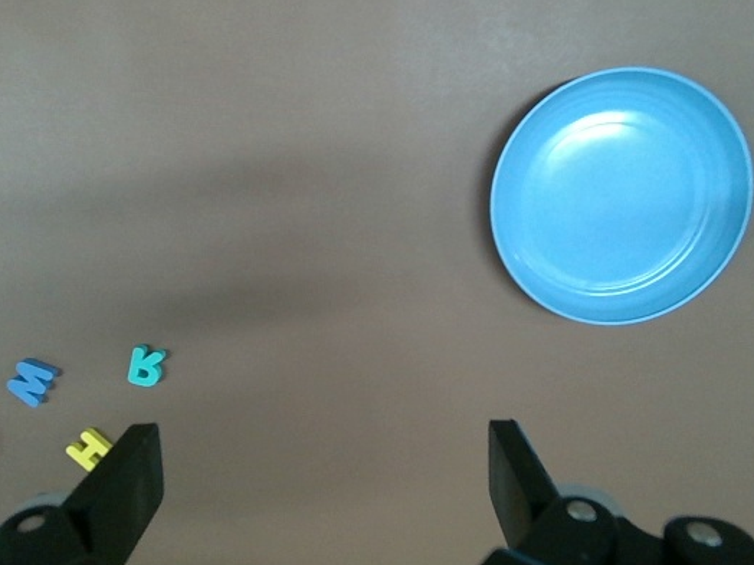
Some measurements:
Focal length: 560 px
Input: To fix the centring error on the blue letter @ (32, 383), should the camera be rotated left or right?
A) right
B) left
Output: B)
Input: A card covers exactly one half of the image, right or left. Which half must it be if the blue plate @ (623, 187) is showing?
A) left
B) right
Output: A)
Input: Were the blue letter exchanged with an item placed at the very middle of the picture, in which direction, right or left, would the blue letter be carried?
A) left
B) right
Output: B)
